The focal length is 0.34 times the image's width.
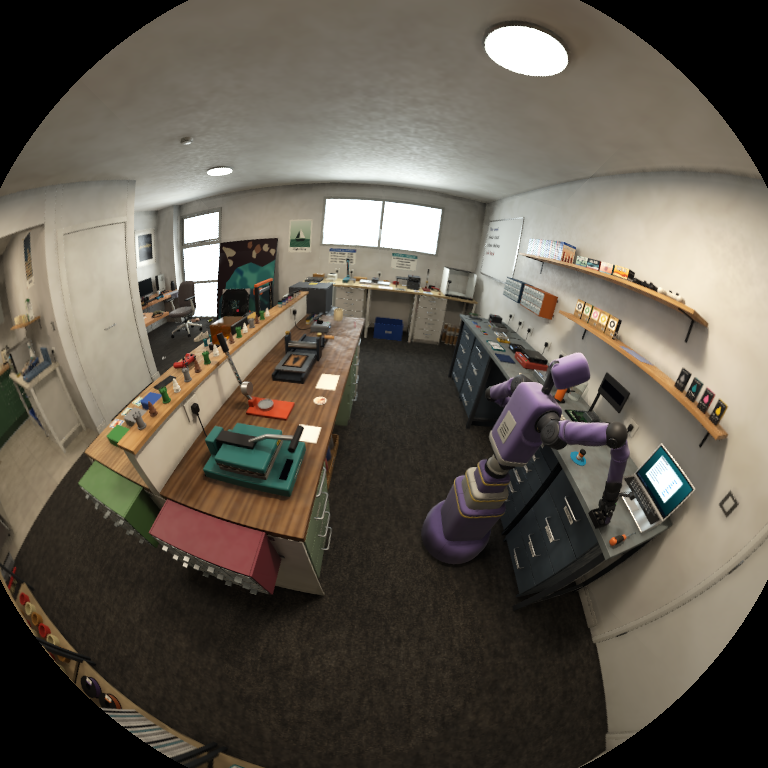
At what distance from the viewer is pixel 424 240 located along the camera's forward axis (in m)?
3.85

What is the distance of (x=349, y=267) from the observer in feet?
13.46

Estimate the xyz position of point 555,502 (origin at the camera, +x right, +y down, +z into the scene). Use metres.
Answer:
(0.863, 0.596, 1.014)

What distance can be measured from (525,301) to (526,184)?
4.509ft

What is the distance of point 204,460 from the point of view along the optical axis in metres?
0.78

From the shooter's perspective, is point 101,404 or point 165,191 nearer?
point 101,404

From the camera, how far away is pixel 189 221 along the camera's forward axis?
3464mm

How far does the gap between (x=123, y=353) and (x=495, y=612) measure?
407.6 centimetres

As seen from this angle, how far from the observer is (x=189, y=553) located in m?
0.49

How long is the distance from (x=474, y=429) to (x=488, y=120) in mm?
2612

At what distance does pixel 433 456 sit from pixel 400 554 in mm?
928

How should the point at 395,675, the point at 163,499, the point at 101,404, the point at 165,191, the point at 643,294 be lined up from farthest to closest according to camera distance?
1. the point at 165,191
2. the point at 101,404
3. the point at 643,294
4. the point at 395,675
5. the point at 163,499

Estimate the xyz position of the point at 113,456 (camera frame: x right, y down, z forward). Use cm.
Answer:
(-116.1, 31.1, 64.6)

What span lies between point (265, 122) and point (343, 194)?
266.2 centimetres

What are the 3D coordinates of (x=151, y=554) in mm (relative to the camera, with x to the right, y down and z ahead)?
(-1501, 1101, 925)

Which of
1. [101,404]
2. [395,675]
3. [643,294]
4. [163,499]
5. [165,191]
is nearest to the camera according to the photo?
[163,499]

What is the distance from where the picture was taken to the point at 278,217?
3.60 meters

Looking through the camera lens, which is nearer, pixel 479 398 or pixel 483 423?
pixel 479 398

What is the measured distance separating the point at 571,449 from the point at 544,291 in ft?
5.25

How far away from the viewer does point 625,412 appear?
42.51 inches

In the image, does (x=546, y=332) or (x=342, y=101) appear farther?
(x=546, y=332)

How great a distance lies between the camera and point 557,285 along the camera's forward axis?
1836 mm

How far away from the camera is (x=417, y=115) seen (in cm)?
104.3
